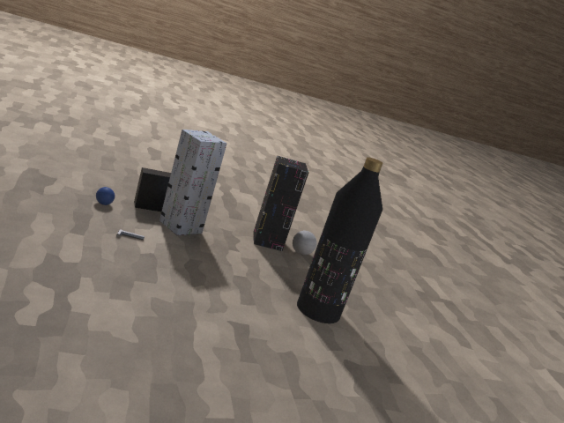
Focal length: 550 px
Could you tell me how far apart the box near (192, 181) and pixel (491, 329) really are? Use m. 0.73 m
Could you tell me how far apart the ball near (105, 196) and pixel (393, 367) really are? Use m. 0.69 m
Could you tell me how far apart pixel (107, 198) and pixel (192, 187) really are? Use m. 0.20 m
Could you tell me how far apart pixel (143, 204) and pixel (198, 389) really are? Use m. 0.59 m
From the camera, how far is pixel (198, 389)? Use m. 0.75 m
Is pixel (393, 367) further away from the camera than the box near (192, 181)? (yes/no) No
